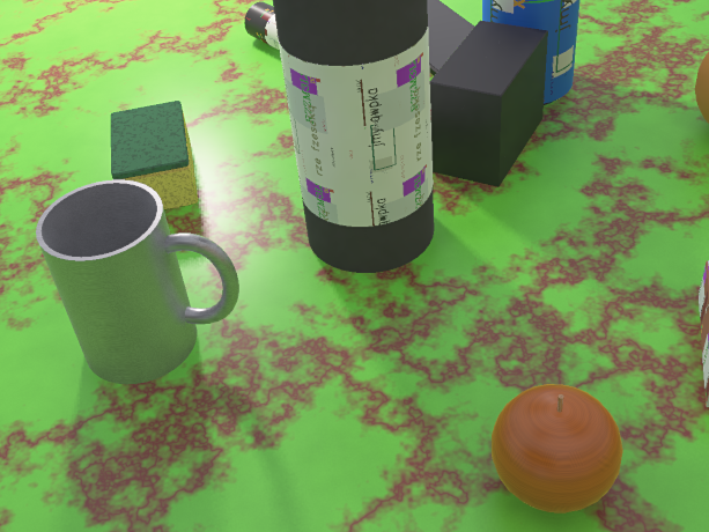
Can you tell me whether the sponge @ (x=155, y=152) or the mug @ (x=130, y=283) is closer to the camera? Answer: the mug
Which has the larger depth value, pixel (x=689, y=57) or the box @ (x=487, y=102)? Answer: pixel (x=689, y=57)
What's the distance between the mug @ (x=130, y=283) and the box @ (x=487, y=102)? No need to be exact. Don't use digits. Answer: twenty-seven centimetres
distance from camera to pixel (x=172, y=268)? No need to be exact. Don't use digits. Answer: fifty-four centimetres
Of the two, pixel (x=352, y=148) and pixel (x=171, y=224), which is closest to the camera? Answer: pixel (x=352, y=148)
